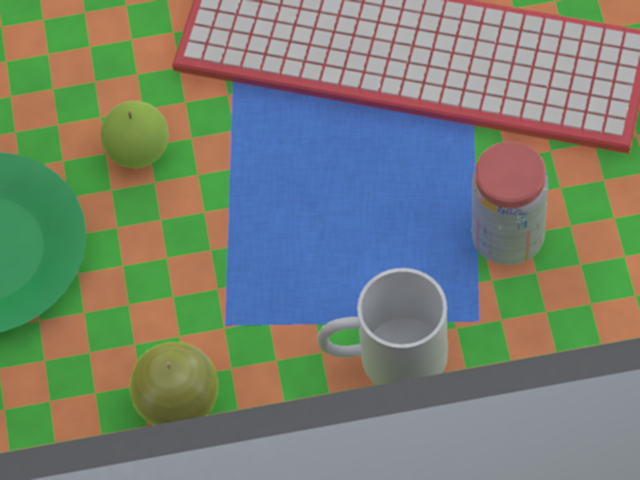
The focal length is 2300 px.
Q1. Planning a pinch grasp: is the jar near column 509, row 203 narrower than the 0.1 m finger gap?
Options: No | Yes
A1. Yes

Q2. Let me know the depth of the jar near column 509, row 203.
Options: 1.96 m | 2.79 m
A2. 1.96 m

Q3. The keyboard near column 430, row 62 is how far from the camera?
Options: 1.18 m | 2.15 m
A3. 2.15 m

